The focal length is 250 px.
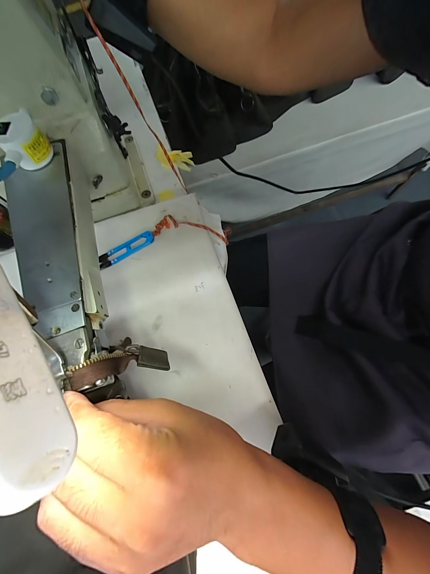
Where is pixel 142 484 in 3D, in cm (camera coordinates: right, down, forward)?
(-3.3, 8.8, 11.3)

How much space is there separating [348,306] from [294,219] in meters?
0.812

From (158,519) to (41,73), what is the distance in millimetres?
332

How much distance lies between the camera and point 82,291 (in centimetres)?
19.7

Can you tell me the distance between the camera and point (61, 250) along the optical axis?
0.202 meters

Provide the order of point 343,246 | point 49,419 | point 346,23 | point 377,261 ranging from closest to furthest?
point 49,419, point 346,23, point 377,261, point 343,246

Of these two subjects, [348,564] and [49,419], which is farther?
[348,564]

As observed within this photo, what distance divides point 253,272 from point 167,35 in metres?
0.378

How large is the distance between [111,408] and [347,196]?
122.2 cm

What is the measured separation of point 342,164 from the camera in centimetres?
78.3

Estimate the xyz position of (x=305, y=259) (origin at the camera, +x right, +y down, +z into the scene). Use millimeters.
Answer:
(168, -52, 468)

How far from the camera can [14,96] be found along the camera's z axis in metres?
0.218

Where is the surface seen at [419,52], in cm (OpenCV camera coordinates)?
(17.4, -20.0, 21.1)

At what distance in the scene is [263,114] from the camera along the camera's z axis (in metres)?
0.597

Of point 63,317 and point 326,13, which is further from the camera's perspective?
point 326,13

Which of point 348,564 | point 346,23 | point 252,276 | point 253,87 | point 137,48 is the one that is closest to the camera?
point 348,564

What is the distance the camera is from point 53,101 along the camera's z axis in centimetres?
23.1

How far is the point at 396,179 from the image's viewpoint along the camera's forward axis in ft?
3.499

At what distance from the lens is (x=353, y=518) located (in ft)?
0.574

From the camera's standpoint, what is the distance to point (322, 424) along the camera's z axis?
347 millimetres

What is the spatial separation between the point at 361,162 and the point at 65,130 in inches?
34.58

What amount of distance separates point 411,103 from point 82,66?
2.588ft

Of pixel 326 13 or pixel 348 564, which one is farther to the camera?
pixel 326 13
